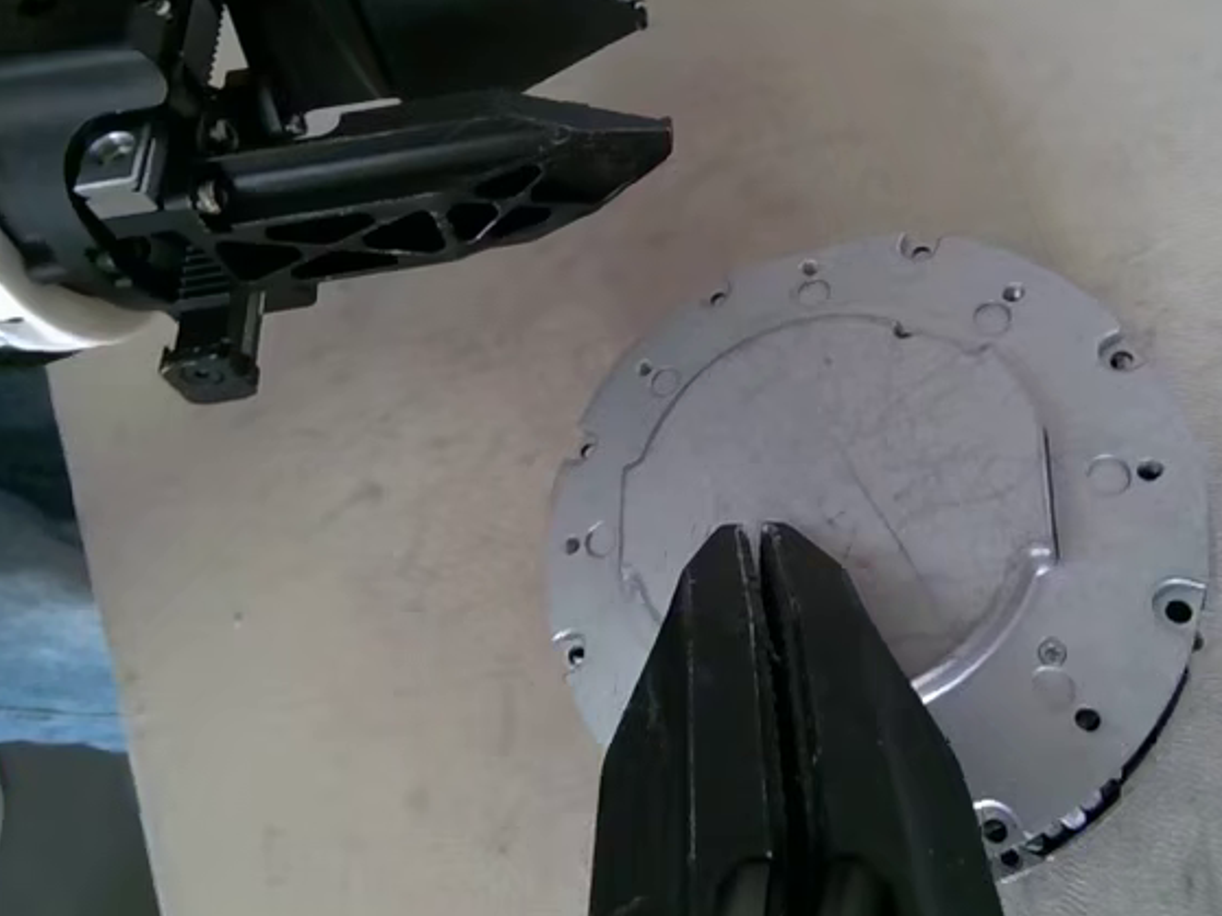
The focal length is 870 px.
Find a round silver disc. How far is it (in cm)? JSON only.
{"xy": [936, 407], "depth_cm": 10.6}
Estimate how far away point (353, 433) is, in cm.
21.2
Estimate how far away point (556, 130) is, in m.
0.12
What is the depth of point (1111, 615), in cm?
9.1
